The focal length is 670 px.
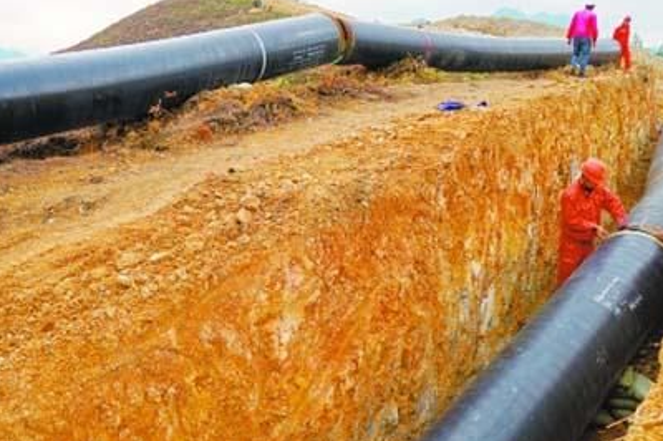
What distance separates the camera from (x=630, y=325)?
5950mm

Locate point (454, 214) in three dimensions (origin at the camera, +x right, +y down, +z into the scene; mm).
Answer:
(1155, -53, 6342)

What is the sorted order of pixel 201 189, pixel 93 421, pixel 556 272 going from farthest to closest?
pixel 556 272
pixel 201 189
pixel 93 421

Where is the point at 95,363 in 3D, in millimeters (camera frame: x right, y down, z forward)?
(-1342, 814, 3714)

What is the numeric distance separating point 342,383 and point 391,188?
1.75 metres

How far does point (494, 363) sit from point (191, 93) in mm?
4424

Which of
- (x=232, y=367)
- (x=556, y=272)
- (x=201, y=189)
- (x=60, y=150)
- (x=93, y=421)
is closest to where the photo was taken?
(x=93, y=421)

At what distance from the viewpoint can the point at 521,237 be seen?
24.5ft

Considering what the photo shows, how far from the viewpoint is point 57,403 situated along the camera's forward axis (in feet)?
11.4

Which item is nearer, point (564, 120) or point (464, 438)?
point (464, 438)

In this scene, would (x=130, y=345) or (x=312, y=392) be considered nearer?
(x=130, y=345)

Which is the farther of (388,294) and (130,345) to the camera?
(388,294)

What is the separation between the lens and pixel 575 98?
31.4 ft

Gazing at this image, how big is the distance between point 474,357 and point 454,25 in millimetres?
27860

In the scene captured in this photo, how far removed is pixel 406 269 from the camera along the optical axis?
564 centimetres

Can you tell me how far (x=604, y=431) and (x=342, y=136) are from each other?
3723 mm

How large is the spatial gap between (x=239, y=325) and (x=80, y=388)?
1125 millimetres

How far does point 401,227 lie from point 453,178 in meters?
0.99

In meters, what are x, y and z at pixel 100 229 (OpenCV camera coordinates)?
(-1.66, 0.07, 4.72)

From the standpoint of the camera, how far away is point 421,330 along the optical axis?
5701 millimetres

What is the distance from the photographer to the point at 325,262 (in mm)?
4982

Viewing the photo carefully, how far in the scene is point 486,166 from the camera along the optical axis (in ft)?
22.8

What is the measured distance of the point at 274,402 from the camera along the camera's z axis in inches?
175
